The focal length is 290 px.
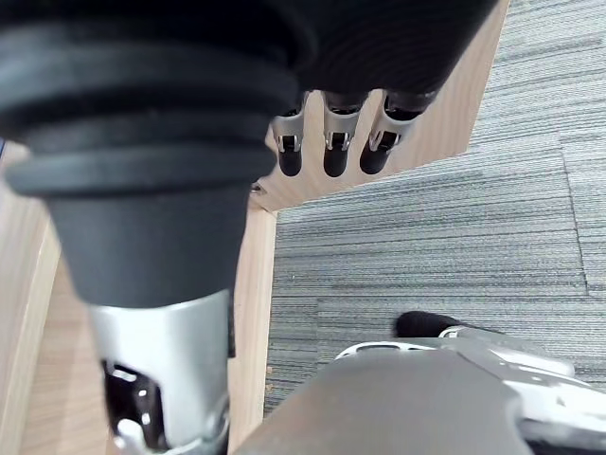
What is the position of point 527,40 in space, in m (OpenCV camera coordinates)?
(0.509, -0.432, 0.606)

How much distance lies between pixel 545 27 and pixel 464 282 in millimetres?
593

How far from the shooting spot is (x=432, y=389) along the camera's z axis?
11.7 cm

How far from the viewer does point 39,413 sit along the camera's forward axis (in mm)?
245

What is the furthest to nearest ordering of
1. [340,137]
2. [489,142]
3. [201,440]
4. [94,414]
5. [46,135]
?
[489,142], [94,414], [340,137], [201,440], [46,135]

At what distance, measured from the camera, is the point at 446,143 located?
52.7 centimetres

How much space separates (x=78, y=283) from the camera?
69 mm

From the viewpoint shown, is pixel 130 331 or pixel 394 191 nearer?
pixel 130 331

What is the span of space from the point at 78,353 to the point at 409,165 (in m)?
0.623

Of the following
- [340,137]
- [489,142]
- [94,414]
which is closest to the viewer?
[340,137]

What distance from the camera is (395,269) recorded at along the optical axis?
58.4cm

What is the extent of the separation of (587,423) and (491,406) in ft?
0.314

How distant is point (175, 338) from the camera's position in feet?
0.226

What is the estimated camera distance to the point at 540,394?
6.29 inches

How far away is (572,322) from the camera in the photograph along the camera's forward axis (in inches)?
18.02

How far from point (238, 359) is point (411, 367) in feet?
1.787

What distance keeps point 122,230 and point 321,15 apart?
2.47 inches

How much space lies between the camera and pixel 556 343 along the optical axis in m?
0.459

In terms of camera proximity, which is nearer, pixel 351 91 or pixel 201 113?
pixel 201 113

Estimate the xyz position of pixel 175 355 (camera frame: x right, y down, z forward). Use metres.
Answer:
(-0.029, 0.029, 0.070)

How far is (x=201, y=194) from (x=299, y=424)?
7.9 cm

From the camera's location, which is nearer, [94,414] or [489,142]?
[94,414]

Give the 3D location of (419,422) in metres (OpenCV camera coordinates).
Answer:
(0.041, 0.061, 0.093)
